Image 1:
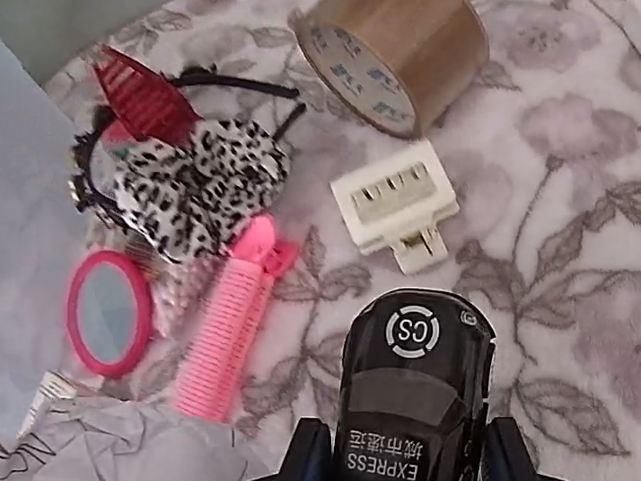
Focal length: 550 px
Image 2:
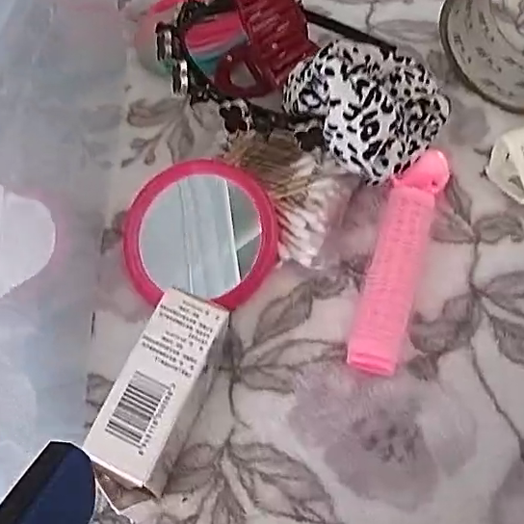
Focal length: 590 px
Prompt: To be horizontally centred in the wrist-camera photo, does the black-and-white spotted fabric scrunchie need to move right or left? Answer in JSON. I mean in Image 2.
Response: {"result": "left"}

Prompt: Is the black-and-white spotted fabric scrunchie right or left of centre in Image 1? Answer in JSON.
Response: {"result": "left"}

